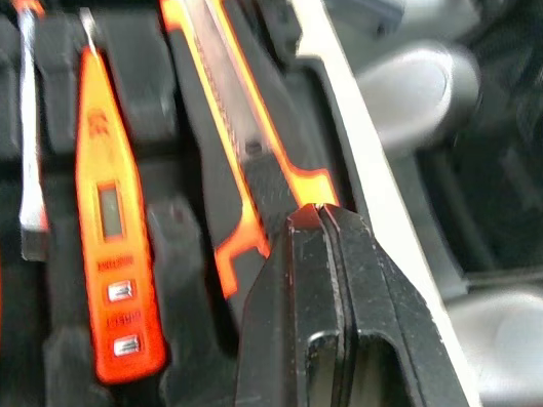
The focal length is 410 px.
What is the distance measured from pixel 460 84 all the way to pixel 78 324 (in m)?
0.35

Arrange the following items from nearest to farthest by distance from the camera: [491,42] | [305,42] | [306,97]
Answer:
[306,97] → [305,42] → [491,42]

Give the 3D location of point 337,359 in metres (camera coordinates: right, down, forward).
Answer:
(0.010, 0.024, 0.061)

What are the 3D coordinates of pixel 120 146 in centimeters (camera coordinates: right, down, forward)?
(-4.7, -1.8, 12.8)

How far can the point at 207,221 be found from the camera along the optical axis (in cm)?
12.6

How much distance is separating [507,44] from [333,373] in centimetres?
57.6

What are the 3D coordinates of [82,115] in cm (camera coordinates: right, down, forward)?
(-6.0, -2.8, 13.1)

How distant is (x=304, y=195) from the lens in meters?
0.12

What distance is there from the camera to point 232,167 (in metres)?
0.13

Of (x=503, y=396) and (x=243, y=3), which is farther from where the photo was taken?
(x=503, y=396)

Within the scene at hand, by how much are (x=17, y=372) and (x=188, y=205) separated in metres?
0.06

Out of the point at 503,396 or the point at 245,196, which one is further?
the point at 503,396

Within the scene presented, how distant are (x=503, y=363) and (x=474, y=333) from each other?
2.8 centimetres

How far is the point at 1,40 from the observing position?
0.13m

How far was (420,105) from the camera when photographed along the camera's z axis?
1.175 feet

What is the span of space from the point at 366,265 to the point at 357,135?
11.0cm

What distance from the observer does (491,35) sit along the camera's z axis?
52.6 centimetres

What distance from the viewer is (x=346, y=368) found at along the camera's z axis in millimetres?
63

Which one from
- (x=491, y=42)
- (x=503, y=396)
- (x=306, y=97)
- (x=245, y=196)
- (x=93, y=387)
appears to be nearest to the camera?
(x=93, y=387)

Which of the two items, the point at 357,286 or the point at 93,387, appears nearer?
the point at 357,286

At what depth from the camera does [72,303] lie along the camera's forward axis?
111 mm

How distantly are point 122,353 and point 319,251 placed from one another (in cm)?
6.5

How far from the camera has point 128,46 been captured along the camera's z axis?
0.14 m
